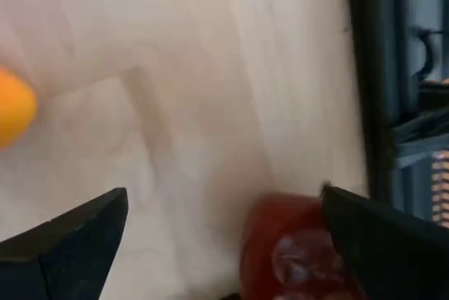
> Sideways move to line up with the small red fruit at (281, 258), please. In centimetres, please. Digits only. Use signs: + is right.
+2.4
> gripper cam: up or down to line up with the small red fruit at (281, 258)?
down
